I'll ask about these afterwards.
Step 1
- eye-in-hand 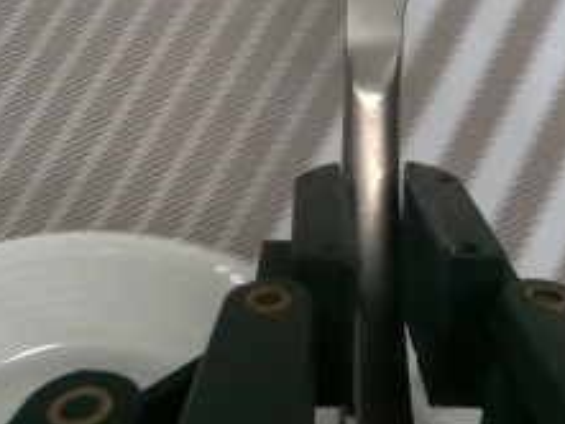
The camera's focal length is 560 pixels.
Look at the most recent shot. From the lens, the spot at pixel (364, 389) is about 91 mm away.
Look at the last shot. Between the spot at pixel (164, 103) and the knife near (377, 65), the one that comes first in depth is the knife near (377, 65).
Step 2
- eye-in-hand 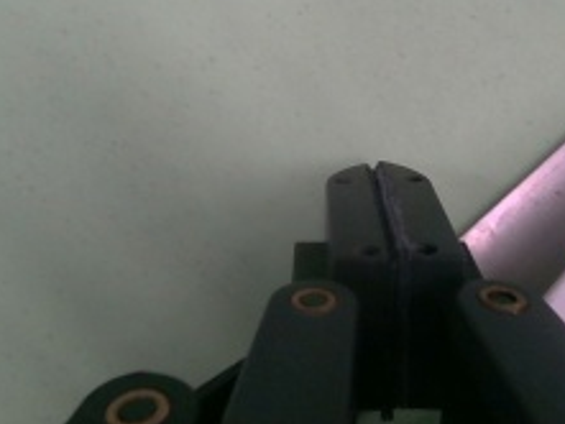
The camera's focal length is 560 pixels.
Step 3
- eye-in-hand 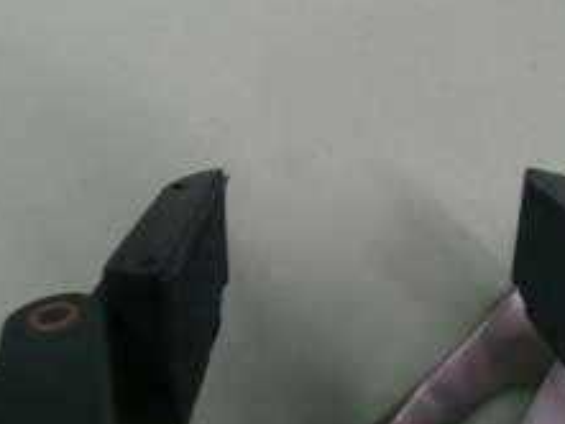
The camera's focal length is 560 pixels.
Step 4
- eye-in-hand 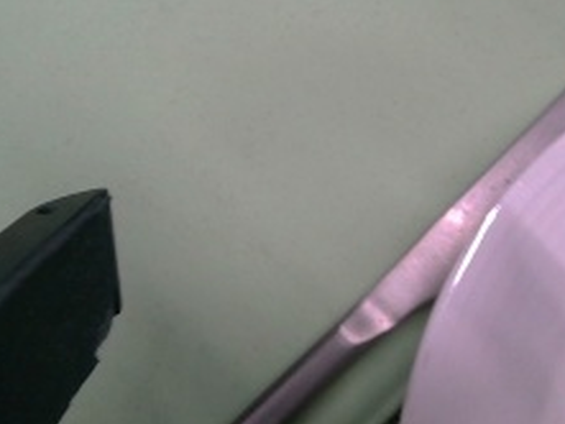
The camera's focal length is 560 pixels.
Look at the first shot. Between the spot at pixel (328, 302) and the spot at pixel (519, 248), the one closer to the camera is the spot at pixel (328, 302).
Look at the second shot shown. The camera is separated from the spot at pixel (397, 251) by 76 mm.
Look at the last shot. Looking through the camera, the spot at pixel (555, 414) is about 124 mm away.
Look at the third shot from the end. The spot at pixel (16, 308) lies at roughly 120 mm from the camera.
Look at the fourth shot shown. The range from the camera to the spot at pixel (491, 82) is 161 mm.
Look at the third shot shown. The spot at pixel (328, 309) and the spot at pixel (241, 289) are 24 mm apart.
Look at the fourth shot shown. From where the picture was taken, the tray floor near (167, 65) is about 182 mm away.
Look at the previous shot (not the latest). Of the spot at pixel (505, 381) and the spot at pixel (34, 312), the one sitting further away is the spot at pixel (505, 381).
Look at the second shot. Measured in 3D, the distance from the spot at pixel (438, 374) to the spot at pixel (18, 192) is 91 mm.
